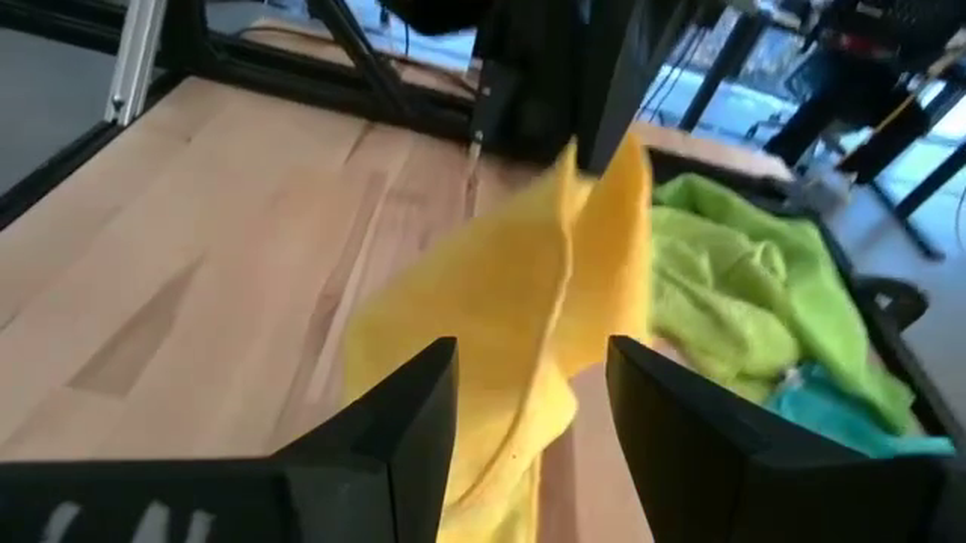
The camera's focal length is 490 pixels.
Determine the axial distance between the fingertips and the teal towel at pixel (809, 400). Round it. 0.23 meters.
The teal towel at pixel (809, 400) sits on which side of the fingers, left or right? Right.
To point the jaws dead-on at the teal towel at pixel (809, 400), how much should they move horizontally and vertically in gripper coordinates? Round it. 0.24 meters right, then 0.17 meters down.
